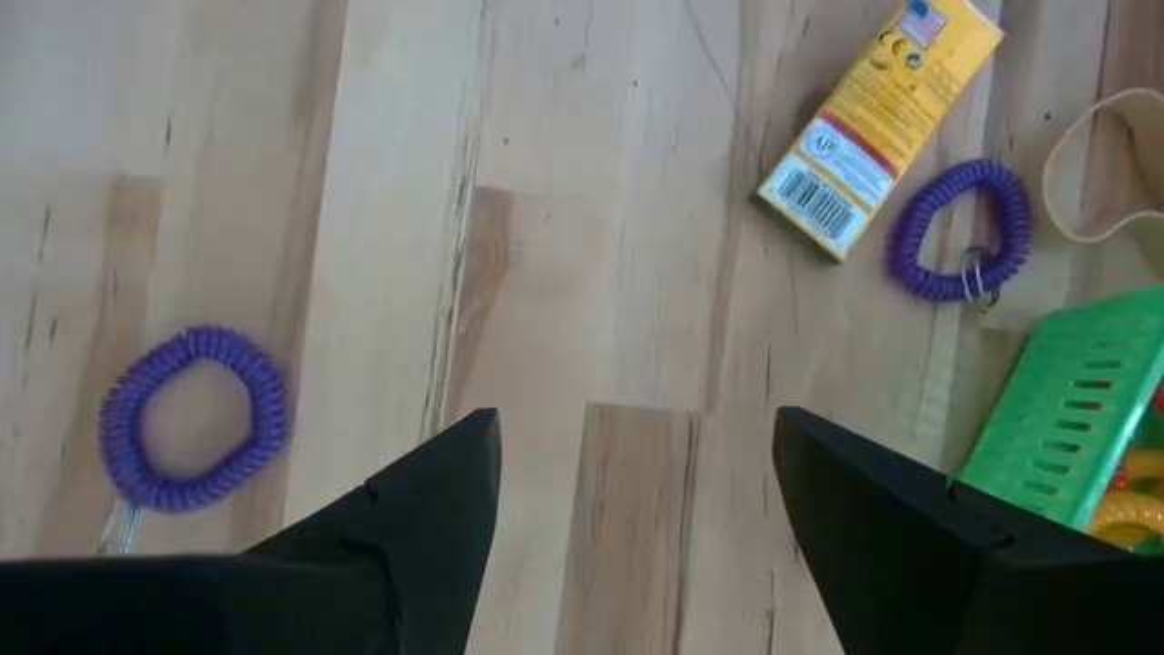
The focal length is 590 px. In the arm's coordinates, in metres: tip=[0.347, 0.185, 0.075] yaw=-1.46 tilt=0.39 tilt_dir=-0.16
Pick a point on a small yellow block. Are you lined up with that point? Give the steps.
Small yellow block: pixel (879, 110)
Going straight down, the gripper lands at: (599, 388)
Offset right in the picture ≈ 0.090 m
Offset up in the picture ≈ 0.090 m
Picture right, in the arm's axes = (cos(yaw), sin(yaw)) = (cos(-1.46), sin(-1.46)) = (0.111, -0.994)
Picture up, in the arm's axes = (-sin(yaw), cos(yaw)) = (0.994, 0.111)
Move = offset right * picture right + offset up * picture up = 0.090 * (0.111, -0.994) + 0.090 * (0.994, 0.111) = (0.099, -0.079) m
Target = tip + move = (0.347, 0.185) + (0.099, -0.079) = (0.446, 0.106) m
Length of the move = sqrt(0.099^2 + (-0.079)^2) = 0.127 m
Lined up (within 0.02 m)? 0.127 >= 0.02, so no
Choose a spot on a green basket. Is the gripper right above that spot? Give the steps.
Green basket: pixel (1084, 410)
Going straight down, the gripper lands at: (599, 388)
Offset right in the picture ≈ 0.141 m
Offset up in the picture ≈ -0.005 m
Picture right, in the arm's axes = (cos(yaw), sin(yaw)) = (cos(-1.46), sin(-1.46)) = (0.111, -0.994)
Picture up, in the arm's axes = (-sin(yaw), cos(yaw)) = (0.994, 0.111)
Move = offset right * picture right + offset up * picture up = 0.141 * (0.111, -0.994) + (-0.005) * (0.994, 0.111) = (0.011, -0.141) m
Target = tip + move = (0.347, 0.185) + (0.011, -0.141) = (0.358, 0.044) m
Length of the move = sqrt(0.011^2 + (-0.141)^2) = 0.141 m
Lined up (within 0.02 m)? 0.141 >= 0.02, so no
